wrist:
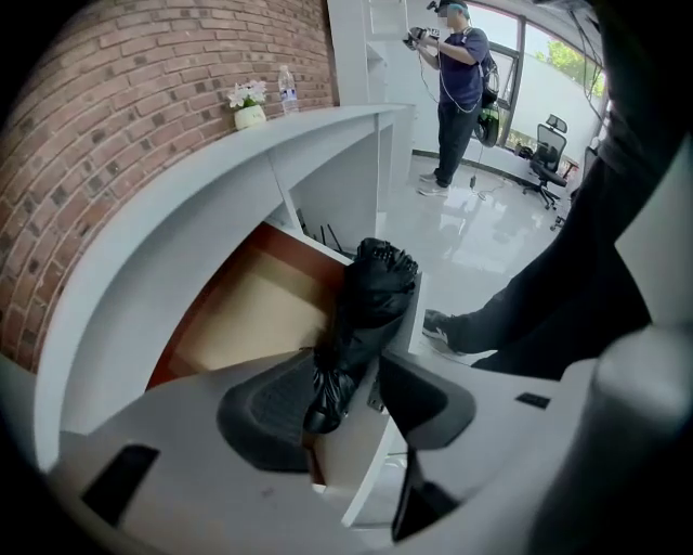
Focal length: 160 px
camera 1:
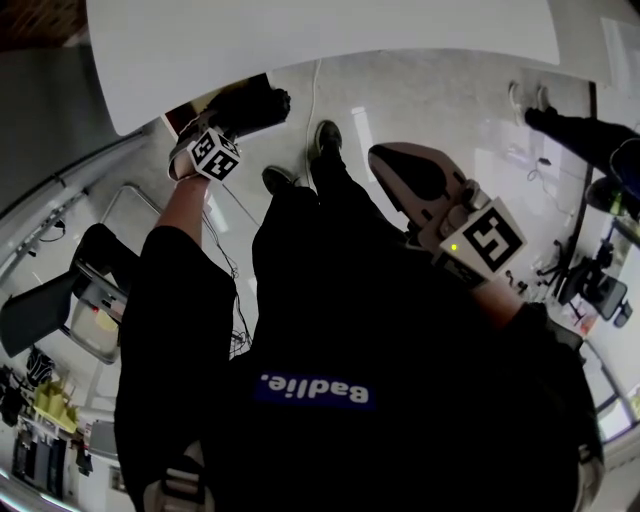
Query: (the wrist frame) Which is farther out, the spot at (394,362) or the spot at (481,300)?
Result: The spot at (481,300).
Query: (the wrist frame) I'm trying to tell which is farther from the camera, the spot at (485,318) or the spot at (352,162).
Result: The spot at (352,162).
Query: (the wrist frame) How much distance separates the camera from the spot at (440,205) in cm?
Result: 122.8 cm.
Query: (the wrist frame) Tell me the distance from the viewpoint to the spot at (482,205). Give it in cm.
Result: 122.6 cm.
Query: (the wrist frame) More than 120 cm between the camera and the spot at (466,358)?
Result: No.
